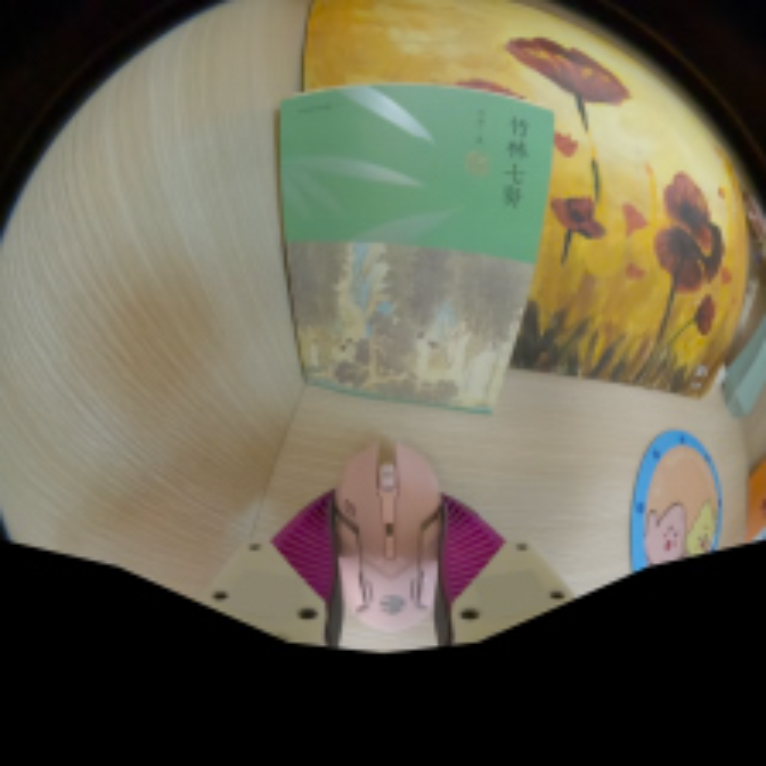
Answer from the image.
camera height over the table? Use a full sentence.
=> The camera is 21.2 centimetres above the table.
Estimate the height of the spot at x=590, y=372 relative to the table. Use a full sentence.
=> Relative to the table, the height of the spot at x=590, y=372 is 1.7 centimetres.
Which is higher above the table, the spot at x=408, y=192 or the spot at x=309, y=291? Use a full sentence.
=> The one that's higher is the spot at x=408, y=192.
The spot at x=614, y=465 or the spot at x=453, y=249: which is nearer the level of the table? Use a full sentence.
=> The one that's lower is the spot at x=614, y=465.
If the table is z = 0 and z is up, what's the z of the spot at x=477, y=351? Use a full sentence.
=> Relative to the table, the height of the spot at x=477, y=351 is 5.8 centimetres.
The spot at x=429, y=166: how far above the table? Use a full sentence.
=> Relative to the table, the height of the spot at x=429, y=166 is 17.7 centimetres.
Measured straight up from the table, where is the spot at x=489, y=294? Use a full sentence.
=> Relative to the table, the height of the spot at x=489, y=294 is 10.1 centimetres.
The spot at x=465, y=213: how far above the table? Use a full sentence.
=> Measured up from the table, the spot at x=465, y=213 is at 15.0 centimetres.
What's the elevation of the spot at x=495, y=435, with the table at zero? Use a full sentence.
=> The spot at x=495, y=435 is 0.0 centimetres above the table.
